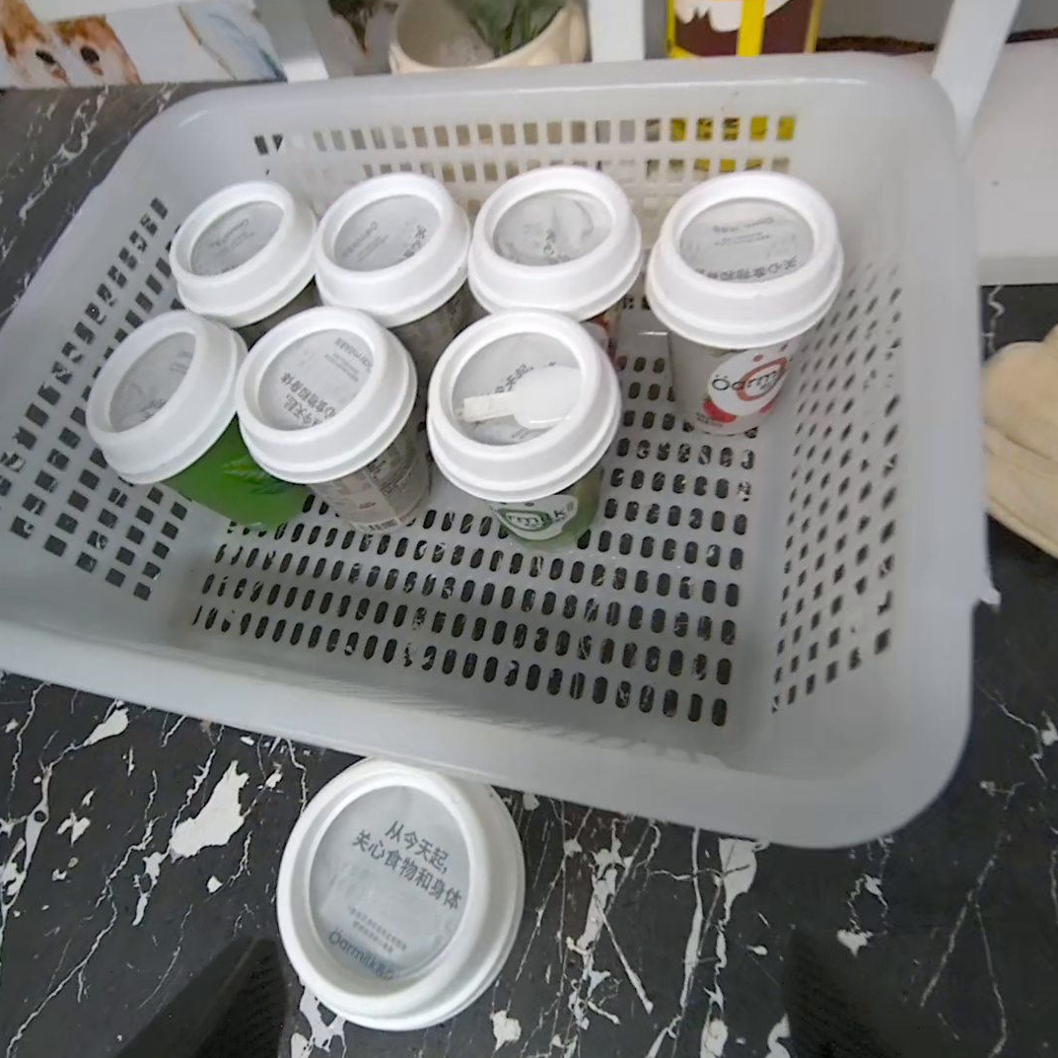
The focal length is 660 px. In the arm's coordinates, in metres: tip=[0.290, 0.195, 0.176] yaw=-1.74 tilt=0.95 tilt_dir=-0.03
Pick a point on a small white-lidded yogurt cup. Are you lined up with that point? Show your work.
Small white-lidded yogurt cup: pixel (401, 863)
Where the gripper would land, going straight down: (620, 960)
Offset right in the picture ≈ -0.059 m
Offset up in the picture ≈ 0.023 m
Picture right, in the arm's axes = (cos(yaw), sin(yaw)) = (cos(-1.74), sin(-1.74)) = (-0.168, -0.986)
Picture up, in the arm's axes = (-sin(yaw), cos(yaw)) = (0.986, -0.168)
Move = offset right · picture right + offset up · picture up = -0.059 · (-0.168, -0.986) + 0.023 · (0.986, -0.168) = (0.033, 0.054) m
Target = tip + move = (0.290, 0.195) + (0.033, 0.054) = (0.323, 0.249) m
Distance to move = √(0.033² + 0.054²) = 0.063 m
Lined up (within 0.02 m)? 0.063 ≥ 0.02, so no
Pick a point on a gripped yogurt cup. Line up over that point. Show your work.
Gripped yogurt cup: pixel (743, 258)
Where the gripper would land, going straight down: (620, 960)
Offset right in the picture ≈ 0.064 m
Offset up in the picture ≈ 0.224 m
Picture right, in the arm's axes = (cos(yaw), sin(yaw)) = (cos(-1.74), sin(-1.74)) = (-0.168, -0.986)
Picture up, in the arm's axes = (-sin(yaw), cos(yaw)) = (0.986, -0.168)
Move = offset right · picture right + offset up · picture up = 0.064 · (-0.168, -0.986) + 0.224 · (0.986, -0.168) = (0.210, -0.101) m
Target = tip + move = (0.290, 0.195) + (0.210, -0.101) = (0.500, 0.094) m
Distance to move = √(0.210² + (-0.101)²) = 0.233 m
Already lined up (within 0.02 m)? 0.233 ≥ 0.02, so no
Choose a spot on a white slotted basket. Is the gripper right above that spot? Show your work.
White slotted basket: pixel (717, 670)
Where the gripper would land, going straight down: (620, 960)
Offset right in the picture ≈ 0.044 m
Offset up in the picture ≈ 0.098 m
Picture right, in the arm's axes = (cos(yaw), sin(yaw)) = (cos(-1.74), sin(-1.74)) = (-0.168, -0.986)
Picture up, in the arm's axes = (-sin(yaw), cos(yaw)) = (0.986, -0.168)
Move = offset right · picture right + offset up · picture up = 0.044 · (-0.168, -0.986) + 0.098 · (0.986, -0.168) = (0.089, -0.060) m
Target = tip + move = (0.290, 0.195) + (0.089, -0.060) = (0.379, 0.135) m
Distance to move = √(0.089² + (-0.060)²) = 0.107 m
Lined up (within 0.02 m)? 0.107 ≥ 0.02, so no
